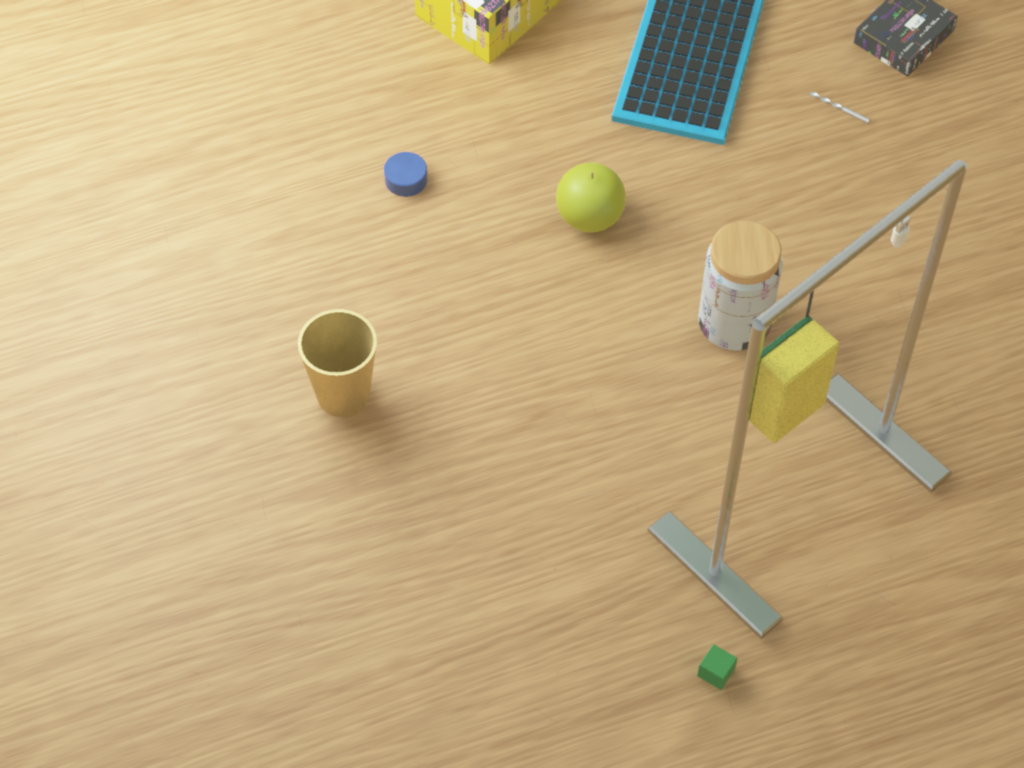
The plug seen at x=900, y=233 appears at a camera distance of 190 cm.
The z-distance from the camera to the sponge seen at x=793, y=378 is 184 cm.
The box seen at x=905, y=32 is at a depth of 253 cm.
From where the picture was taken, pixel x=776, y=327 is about 235 cm away.
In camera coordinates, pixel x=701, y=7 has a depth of 256 cm.
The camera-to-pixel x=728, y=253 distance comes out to 223 cm.
